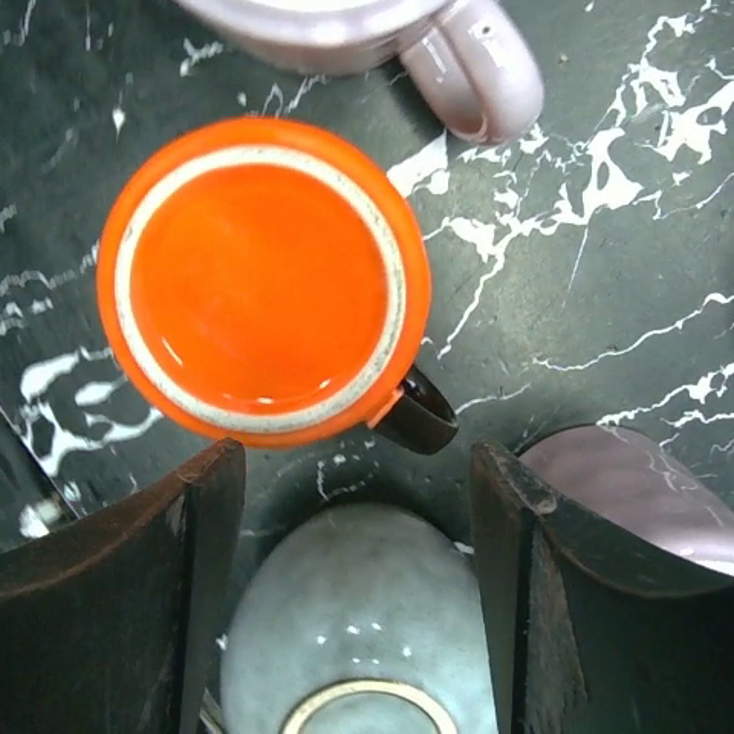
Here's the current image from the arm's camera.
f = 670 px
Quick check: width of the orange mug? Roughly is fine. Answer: Roughly 8 centimeters.
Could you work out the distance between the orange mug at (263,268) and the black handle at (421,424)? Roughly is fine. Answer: Roughly 7 centimeters.
